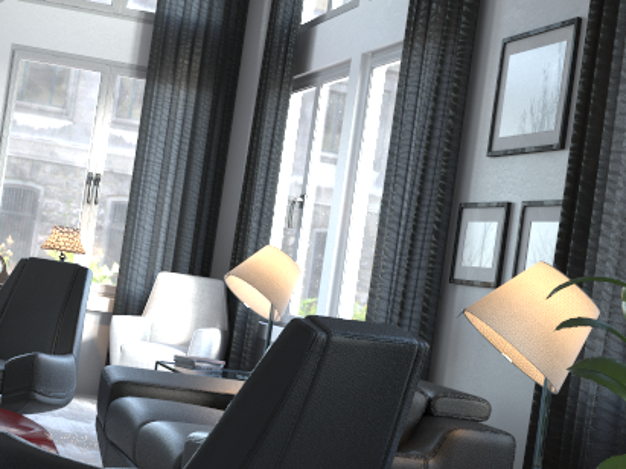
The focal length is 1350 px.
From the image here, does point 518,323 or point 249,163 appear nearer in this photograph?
point 518,323

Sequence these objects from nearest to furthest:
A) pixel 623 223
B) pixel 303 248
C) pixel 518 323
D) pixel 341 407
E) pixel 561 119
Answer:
pixel 341 407 < pixel 518 323 < pixel 623 223 < pixel 561 119 < pixel 303 248

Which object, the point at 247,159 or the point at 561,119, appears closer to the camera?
the point at 561,119

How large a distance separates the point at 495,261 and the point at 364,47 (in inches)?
83.9

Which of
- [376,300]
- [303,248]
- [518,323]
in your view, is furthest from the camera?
[303,248]

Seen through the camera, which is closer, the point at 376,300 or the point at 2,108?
the point at 376,300

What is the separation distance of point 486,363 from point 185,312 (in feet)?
11.1

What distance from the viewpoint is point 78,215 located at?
8.36 m

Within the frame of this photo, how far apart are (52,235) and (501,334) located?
4852mm

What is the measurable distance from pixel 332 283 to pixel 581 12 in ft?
8.20

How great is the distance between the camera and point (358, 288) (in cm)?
671

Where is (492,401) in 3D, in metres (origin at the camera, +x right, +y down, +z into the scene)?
(0.65, 0.61, 5.05)

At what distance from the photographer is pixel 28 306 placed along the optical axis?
6039mm

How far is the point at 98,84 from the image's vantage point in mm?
8387

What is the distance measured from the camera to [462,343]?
5362mm

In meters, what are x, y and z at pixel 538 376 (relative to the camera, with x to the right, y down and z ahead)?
(0.61, 0.39, 3.74)

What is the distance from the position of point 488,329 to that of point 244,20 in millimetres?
5122

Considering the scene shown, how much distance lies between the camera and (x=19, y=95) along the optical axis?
8234 mm

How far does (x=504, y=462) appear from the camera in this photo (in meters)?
3.96

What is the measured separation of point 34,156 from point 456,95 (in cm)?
354

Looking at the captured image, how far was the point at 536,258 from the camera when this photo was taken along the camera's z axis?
4.85m

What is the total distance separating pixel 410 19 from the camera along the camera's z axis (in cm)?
609

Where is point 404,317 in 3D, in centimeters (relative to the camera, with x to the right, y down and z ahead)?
(37, 34, 564)
